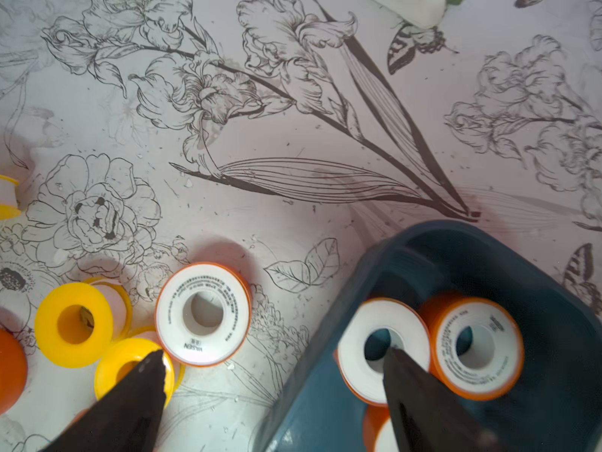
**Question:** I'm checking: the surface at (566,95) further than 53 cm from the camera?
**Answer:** no

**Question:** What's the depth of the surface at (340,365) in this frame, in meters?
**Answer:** ~0.188 m

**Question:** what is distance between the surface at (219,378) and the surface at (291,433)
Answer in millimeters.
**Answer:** ~70 mm

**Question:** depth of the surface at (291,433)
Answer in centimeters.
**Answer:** ~20.7 cm

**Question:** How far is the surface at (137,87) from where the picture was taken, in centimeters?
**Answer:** ~20.8 cm

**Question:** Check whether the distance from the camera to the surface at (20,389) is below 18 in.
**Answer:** yes

